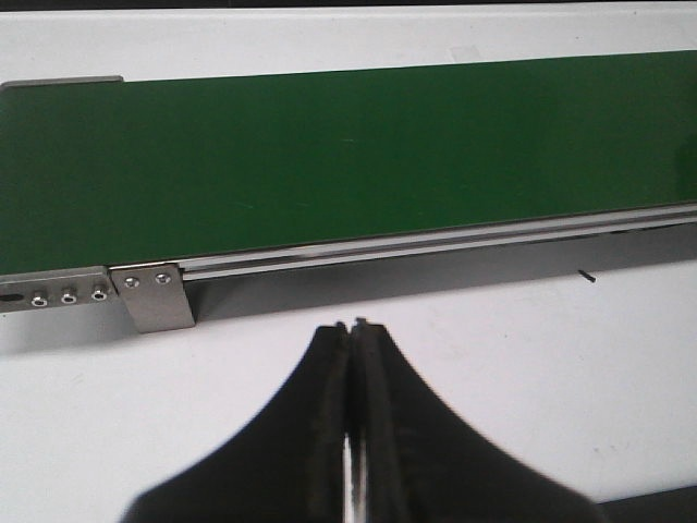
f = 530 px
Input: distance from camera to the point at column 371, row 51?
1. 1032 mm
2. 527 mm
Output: 2.
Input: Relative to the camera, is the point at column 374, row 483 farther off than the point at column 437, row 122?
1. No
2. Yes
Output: 1.
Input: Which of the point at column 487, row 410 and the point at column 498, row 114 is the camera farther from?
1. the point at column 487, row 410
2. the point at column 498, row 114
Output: 2.
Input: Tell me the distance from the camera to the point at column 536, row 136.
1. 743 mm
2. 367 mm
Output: 2.
